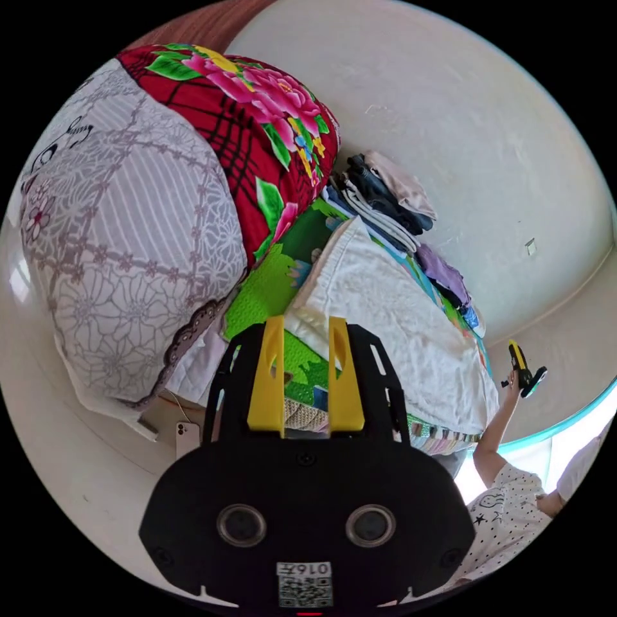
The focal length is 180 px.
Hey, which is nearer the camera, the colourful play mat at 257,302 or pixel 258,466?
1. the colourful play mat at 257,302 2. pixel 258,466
2
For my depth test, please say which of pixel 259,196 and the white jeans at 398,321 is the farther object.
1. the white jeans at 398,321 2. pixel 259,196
1
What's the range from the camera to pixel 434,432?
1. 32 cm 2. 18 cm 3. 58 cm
1
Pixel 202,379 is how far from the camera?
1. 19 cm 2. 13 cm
1
